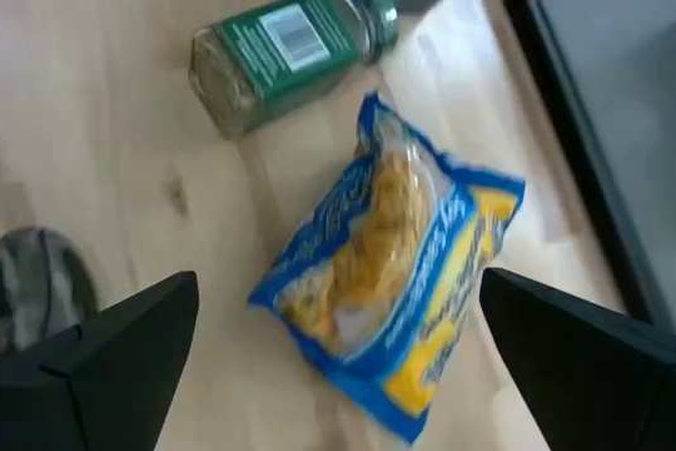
Query: From what the wrist cam shows, up or down to be dead-on the green jar at pixel (276, 55)?
Result: up
Query: Does the extended centerline of the gripper come within 1.7 centimetres of the packet at pixel (367, 283)?
Result: no
Query: remaining gripper advance to the packet at pixel (367, 283)? Give it in centimeters.
Result: 5 centimetres
Query: Side of the green jar at pixel (276, 55) with respect to the end effector: left or right?
Result: left
